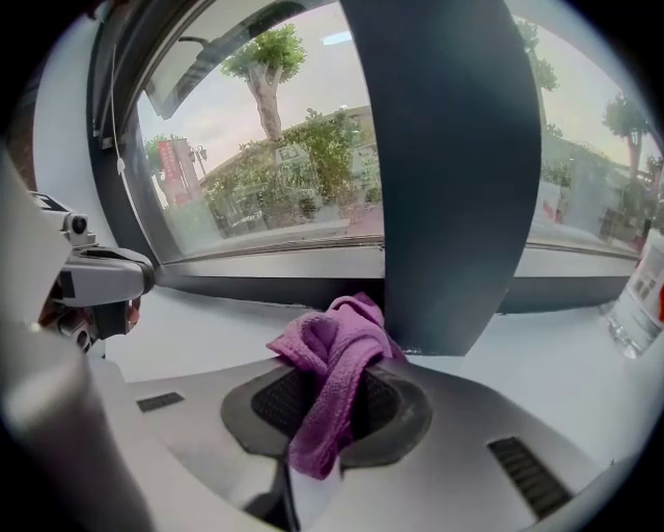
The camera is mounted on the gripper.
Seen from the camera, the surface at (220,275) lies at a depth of 8.7 in.
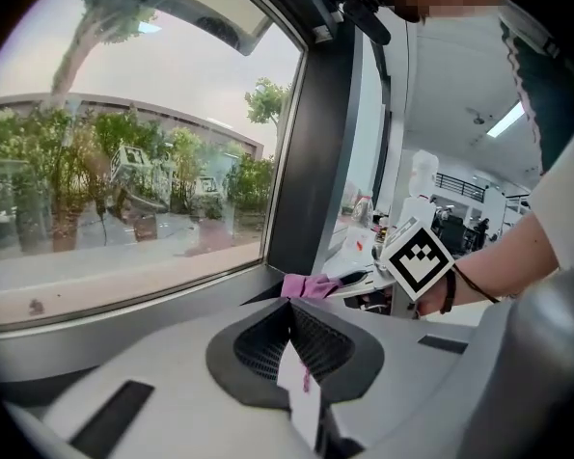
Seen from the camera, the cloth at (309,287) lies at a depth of 8.6 in.
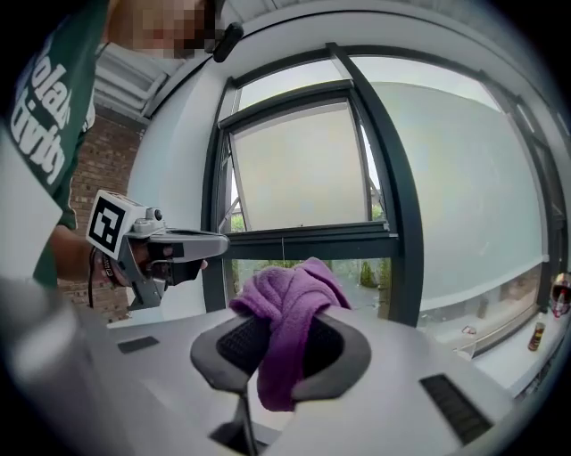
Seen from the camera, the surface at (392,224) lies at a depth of 15.5 in.
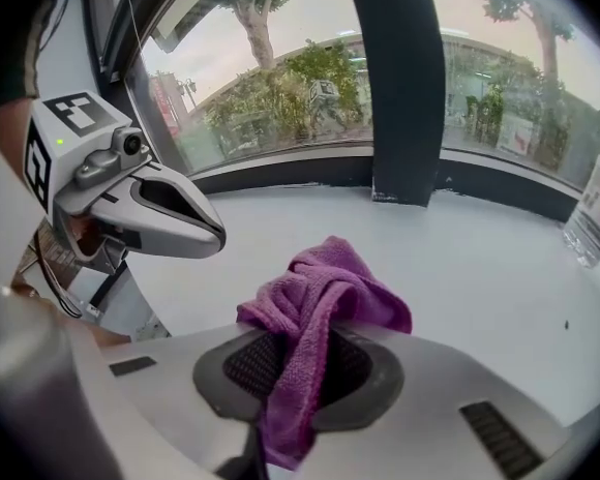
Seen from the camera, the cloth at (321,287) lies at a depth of 3.6 in.
